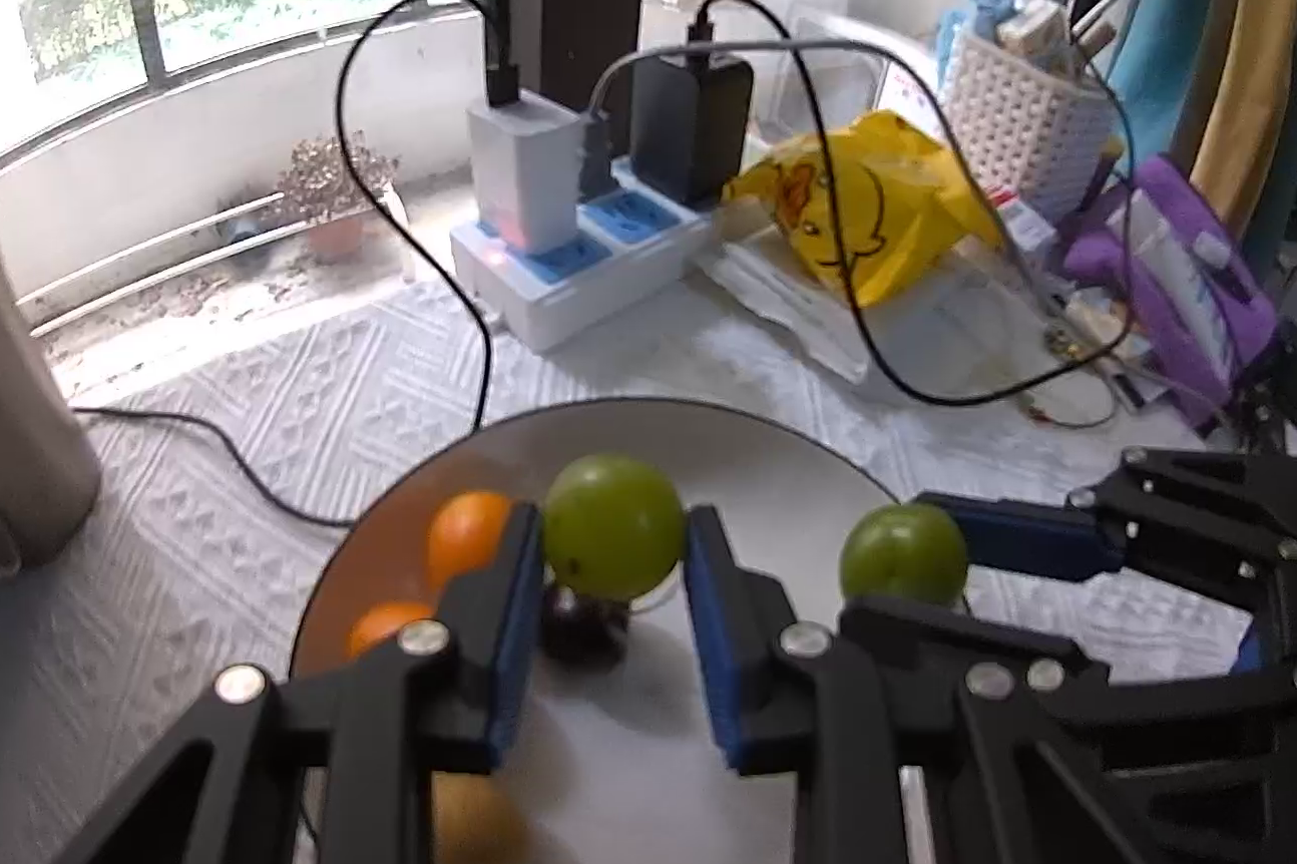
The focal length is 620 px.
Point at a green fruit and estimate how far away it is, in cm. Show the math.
Pixel: (614, 518)
Opposite edges: (613, 454), (613, 600)
Size in the image = 600 - 454 = 146 px
True size: about 2.8 cm
Depth = focal length * true size / size in the image = 620 * 2.8 / 146 = 11.9 cm
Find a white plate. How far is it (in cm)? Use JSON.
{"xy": [665, 862], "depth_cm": 11.5}
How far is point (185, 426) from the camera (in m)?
0.206
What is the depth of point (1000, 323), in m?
0.270
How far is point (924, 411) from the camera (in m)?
0.229
